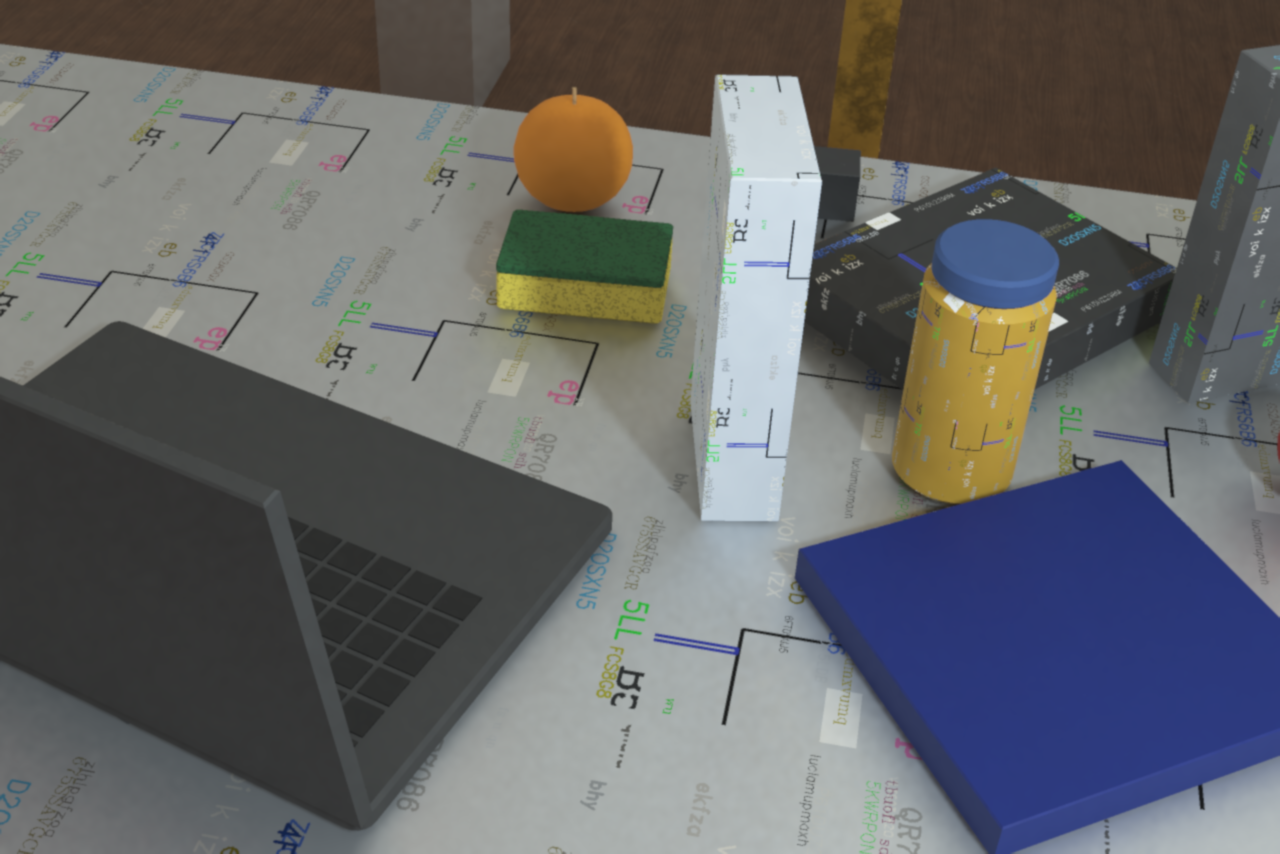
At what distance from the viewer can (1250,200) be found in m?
0.799

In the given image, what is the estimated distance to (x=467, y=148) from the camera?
1062 millimetres

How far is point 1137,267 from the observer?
36.45 inches

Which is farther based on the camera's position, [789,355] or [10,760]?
[789,355]

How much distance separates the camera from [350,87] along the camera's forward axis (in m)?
2.991

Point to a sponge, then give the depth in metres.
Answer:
(585, 266), 0.902 metres

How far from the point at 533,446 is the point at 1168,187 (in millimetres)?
2266

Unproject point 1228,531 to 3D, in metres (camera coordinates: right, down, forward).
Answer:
(0.290, 0.052, 0.797)

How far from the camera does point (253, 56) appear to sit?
3.072m

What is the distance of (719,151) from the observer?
2.354ft

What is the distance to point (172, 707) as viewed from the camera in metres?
0.637

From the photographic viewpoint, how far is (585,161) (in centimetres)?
96.1

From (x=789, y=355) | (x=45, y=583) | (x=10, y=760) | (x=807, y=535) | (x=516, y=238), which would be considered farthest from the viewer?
(x=516, y=238)

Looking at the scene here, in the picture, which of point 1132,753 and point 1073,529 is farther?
point 1073,529

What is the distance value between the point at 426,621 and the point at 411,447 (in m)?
0.122

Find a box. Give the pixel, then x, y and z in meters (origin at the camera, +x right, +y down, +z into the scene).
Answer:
(752, 293), at (0.049, -0.058, 0.704)

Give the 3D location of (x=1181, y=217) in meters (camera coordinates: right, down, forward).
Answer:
(0.345, -0.133, 1.031)

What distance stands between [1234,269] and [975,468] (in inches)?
6.97

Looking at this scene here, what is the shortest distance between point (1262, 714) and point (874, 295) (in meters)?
0.318
